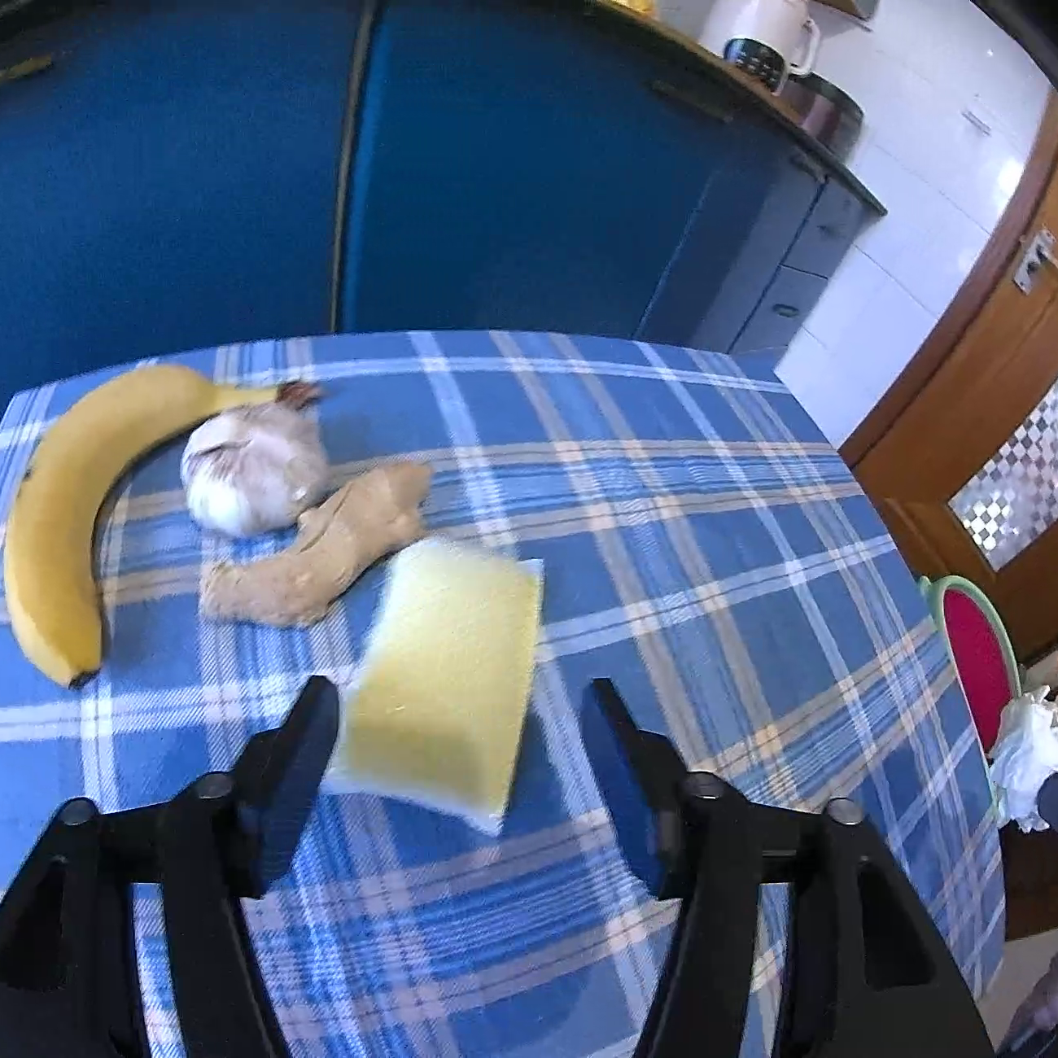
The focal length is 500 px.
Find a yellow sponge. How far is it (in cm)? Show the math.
Position in the image: (448, 675)
Endpoints: (361, 659), (530, 702)
Apparent span = sqrt((530 - 361)^2 + (702 - 659)^2) = 174 px
Real span ≈ 4.9 cm
Distance from the camera = focal length * real span / apparent span = 500 * 4.9 / 174 = 14.1 cm
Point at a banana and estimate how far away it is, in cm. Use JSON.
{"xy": [60, 504], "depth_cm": 13.6}
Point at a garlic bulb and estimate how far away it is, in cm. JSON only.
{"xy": [252, 474], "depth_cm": 15.5}
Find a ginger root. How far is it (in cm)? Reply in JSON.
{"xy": [322, 553], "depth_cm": 15.5}
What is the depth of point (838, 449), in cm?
108.2
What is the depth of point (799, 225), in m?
0.620
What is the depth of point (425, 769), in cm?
12.3
